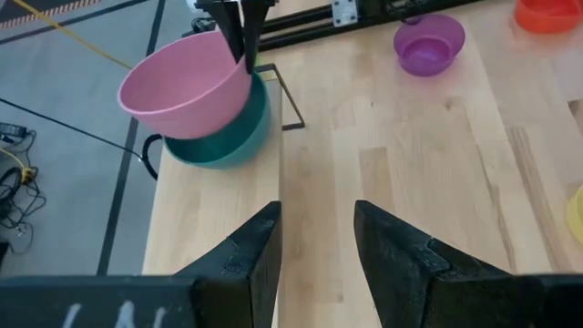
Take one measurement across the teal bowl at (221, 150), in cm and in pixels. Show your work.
True span ≈ 12.9 cm
Edges: (187, 163), (268, 104)
Apparent span = √((268 − 187)² + (163 − 104)²) = 100 px
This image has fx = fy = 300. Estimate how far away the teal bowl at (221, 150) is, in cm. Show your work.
Distance from the camera = focal length × true span ÷ apparent span = 300 × 12.9 ÷ 100 = 38.7 cm
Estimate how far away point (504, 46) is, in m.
0.532
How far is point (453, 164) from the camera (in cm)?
47.8
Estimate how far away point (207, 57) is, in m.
0.368
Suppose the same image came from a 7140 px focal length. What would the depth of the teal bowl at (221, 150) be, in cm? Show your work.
Distance from the camera = focal length × true span ÷ apparent span = 7140 × 12.9 ÷ 100 = 921.1 cm
